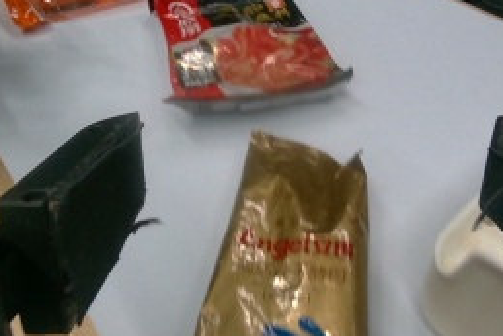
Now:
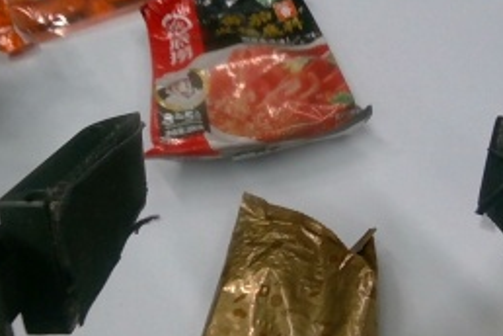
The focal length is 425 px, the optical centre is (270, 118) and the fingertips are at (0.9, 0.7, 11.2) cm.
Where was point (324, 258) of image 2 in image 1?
[322, 172]
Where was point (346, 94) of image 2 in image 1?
[330, 61]
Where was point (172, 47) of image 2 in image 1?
[181, 24]
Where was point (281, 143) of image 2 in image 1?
[278, 98]
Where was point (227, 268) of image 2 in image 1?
[244, 182]
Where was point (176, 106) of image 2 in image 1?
[191, 64]
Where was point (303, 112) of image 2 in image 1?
[297, 72]
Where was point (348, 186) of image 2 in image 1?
[333, 132]
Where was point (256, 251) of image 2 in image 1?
[267, 167]
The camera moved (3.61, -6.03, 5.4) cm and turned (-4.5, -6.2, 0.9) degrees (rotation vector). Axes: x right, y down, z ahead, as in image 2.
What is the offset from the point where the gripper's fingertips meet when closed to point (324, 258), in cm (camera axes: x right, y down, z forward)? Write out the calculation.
Same point in image 1: (322, 172)
Lens distortion: small
Without the rotation = (322, 172) rotated by (4.5, 6.2, -0.9) degrees = (370, 138)
Disparity in y = 138 - 258 = -120 px
Pixels from centre = 138 - 118 = 20 px
Depth = (focal length * move down - pixels from centre * move ahead) / disparity = (425 * (-6.03) - 20 * 5.4) / (-120) = (-2562.75 - 108) / (-120) = -2670.75 / (-120) = 22.3 cm
Right of the camera = (x - centre x) * depth / focal length = (324 - 270) * 22.3 / 425 = 2.8 cm
Down from the camera = (y - centre y) * depth / focal length = (258 - 118) * 22.3 / 425 = 7.3 cm
From the fingertips = (right, down, depth) - fingertips = (2.8, 7.3, 22.3) - (0.9, 0.7, 11.2) = (1.9, 6.6, 11.1) cm
Between the fingers? no
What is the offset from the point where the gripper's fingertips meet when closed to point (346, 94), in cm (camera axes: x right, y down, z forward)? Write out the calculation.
Same point in image 1: (330, 61)
Lens distortion: small
Without the rotation = (330, 61) rotated by (4.5, 6.2, -0.9) degrees = (378, 24)
Disparity in y = 24 - 94 = -70 px
Pixels from centre = 24 - 118 = -94 px
Depth = (focal length * move down - pixels from centre * move ahead) / disparity = (425 * (-6.03) - (-94) * 5.4) / (-70) = (-2562.75 - (-507.6)) / (-70) = -2055.15 / (-70) = 29.4 cm
Right of the camera = (x - centre x) * depth / focal length = (346 - 270) * 29.4 / 425 = 5.3 cm
Down from the camera = (y - centre y) * depth / focal length = (94 - 118) * 29.4 / 425 = -1.7 cm
From the fingertips = (right, down, depth) - fingertips = (5.3, -1.7, 29.4) - (0.9, 0.7, 11.2) = (4.4, -2.4, 18.2) cm
Between the fingers? no
